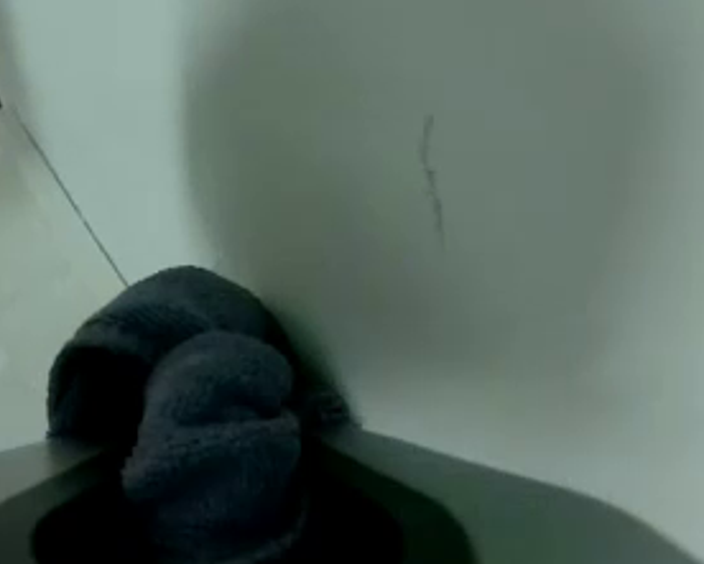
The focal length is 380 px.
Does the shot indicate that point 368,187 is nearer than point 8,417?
Yes

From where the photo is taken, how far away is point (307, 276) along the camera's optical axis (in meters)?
0.111

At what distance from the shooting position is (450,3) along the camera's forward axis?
4.7 cm

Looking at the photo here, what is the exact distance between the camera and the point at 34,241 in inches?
12.56

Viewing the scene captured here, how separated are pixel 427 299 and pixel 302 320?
50mm

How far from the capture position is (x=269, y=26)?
0.069 meters

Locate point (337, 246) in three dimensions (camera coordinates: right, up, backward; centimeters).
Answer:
(-0.3, 0.9, -9.4)

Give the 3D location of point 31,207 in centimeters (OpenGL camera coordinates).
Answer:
(-35.7, 7.7, -33.1)

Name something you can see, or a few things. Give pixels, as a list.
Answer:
- bunched dark cloth (187, 376)

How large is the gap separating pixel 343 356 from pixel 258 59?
3.38 inches

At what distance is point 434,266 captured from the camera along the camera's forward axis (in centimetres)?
7.9

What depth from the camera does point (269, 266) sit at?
0.396 feet

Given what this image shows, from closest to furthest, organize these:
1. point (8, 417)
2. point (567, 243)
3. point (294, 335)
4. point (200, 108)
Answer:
1. point (567, 243)
2. point (200, 108)
3. point (294, 335)
4. point (8, 417)

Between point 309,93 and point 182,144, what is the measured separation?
0.068m

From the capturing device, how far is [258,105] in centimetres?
8.5

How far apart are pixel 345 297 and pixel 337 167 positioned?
1.43 inches

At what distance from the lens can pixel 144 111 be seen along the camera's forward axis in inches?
4.85

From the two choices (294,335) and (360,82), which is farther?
(294,335)
